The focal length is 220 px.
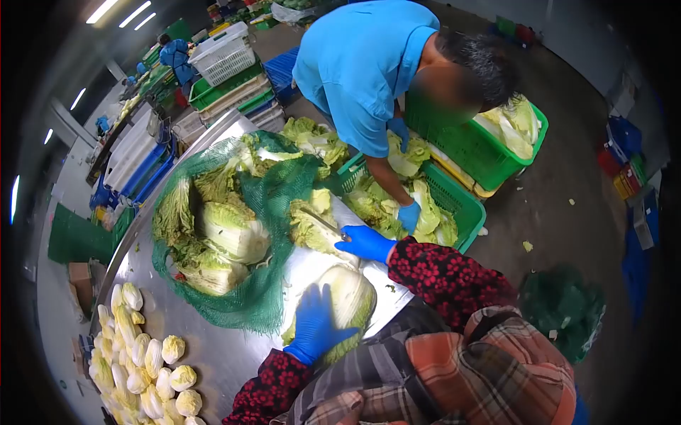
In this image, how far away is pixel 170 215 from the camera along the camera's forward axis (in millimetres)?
435

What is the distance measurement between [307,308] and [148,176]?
5.398 ft

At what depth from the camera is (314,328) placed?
36.8cm

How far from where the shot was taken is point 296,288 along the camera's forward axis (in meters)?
0.569

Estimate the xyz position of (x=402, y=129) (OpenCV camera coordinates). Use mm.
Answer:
(235, -355, 818)

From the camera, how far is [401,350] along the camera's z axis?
23.3cm

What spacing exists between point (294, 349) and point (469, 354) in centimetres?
28.5

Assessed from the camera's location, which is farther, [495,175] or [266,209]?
[495,175]

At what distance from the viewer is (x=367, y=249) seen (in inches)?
16.99

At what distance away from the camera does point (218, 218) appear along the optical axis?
532 millimetres

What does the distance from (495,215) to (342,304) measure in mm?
1419

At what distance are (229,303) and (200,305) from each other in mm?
80

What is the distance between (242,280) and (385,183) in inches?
22.05

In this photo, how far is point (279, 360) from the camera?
0.973ft

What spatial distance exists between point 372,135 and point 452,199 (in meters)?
0.572

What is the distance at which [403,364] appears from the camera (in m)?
0.204

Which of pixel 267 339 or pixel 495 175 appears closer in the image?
pixel 267 339

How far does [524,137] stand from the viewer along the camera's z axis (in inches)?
21.65

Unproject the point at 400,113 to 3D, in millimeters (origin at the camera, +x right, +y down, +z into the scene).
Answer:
(226, -423, 807)

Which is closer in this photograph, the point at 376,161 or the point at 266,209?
the point at 266,209

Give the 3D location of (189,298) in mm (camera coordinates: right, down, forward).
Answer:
(-390, 206, 414)
